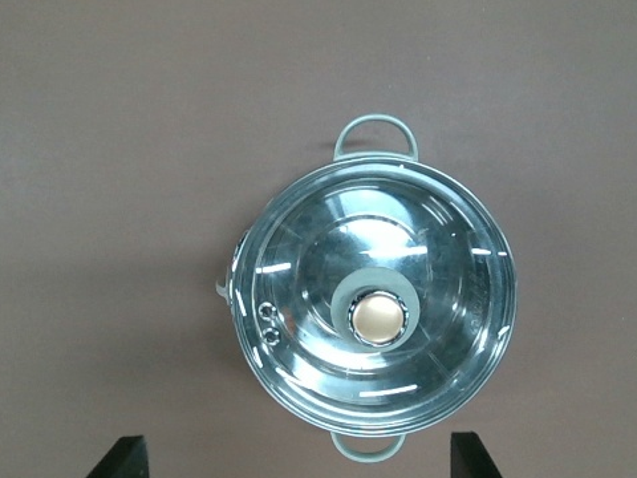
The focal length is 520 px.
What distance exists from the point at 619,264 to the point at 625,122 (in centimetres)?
15.3

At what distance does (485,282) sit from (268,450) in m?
0.322

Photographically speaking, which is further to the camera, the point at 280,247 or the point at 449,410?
the point at 280,247

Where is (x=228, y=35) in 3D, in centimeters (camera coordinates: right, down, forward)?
(-9.3, -21.2, 54.2)

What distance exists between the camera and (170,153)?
0.557 m

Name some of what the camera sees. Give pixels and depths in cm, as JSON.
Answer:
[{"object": "lidded pot", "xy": [372, 303], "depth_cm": 38.0}]

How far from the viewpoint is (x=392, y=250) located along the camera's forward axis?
0.533 metres

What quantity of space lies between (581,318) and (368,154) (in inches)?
12.81

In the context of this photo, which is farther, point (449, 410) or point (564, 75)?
point (564, 75)

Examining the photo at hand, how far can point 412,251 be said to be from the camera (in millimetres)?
534

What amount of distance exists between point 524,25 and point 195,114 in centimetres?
35.6

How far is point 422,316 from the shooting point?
52.1 cm

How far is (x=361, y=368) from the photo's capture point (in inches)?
20.29

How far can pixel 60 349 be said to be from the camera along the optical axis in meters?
0.585

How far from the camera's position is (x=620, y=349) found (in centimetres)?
56.3

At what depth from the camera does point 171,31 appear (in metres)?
0.544

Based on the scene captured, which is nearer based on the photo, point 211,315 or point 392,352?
point 392,352

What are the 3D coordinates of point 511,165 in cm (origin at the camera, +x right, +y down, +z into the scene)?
(20.7, -7.9, 54.6)
